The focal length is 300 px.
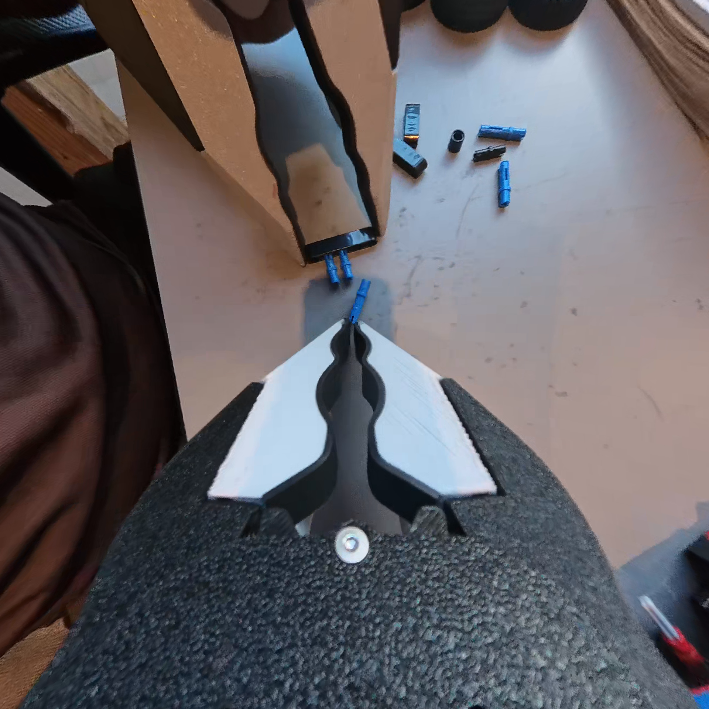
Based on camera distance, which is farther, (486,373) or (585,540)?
(486,373)

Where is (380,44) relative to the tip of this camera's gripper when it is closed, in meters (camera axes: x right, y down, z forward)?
(0.010, -0.097, -0.046)

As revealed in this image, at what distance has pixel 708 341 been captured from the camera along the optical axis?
0.146 meters

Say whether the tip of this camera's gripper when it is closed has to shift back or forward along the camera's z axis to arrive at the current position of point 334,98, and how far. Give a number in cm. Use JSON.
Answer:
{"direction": "back", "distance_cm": 3.4}

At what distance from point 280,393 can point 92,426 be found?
16.3cm

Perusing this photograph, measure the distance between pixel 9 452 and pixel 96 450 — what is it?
1.41 inches

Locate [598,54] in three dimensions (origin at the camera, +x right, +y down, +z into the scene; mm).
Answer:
(137, -169, 167)

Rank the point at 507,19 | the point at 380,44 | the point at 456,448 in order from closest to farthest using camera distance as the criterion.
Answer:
the point at 456,448 → the point at 380,44 → the point at 507,19

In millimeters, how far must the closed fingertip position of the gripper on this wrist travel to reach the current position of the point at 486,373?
72

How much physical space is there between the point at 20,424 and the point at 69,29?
0.952ft

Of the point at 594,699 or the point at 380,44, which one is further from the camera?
the point at 380,44

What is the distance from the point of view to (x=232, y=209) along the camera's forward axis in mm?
172

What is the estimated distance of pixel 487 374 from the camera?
0.498ft

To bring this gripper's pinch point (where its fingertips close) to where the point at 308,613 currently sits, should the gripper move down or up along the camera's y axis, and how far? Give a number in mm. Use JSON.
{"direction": "down", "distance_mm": 52}

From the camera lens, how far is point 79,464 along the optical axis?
0.173 meters

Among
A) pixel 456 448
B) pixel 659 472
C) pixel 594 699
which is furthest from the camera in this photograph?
pixel 659 472

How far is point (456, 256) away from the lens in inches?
6.30

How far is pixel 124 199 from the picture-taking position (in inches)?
11.05

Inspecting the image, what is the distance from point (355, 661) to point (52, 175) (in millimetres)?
517

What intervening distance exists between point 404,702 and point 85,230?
37.7cm

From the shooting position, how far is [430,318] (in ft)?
0.516

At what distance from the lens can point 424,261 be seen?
0.161 m

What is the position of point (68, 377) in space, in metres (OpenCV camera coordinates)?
(-0.166, 0.013, 0.173)

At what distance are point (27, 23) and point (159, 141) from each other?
0.571 feet

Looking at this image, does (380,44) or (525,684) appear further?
(380,44)

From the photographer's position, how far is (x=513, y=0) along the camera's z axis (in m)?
0.170

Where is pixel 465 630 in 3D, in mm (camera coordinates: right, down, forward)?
(16, 39, 42)
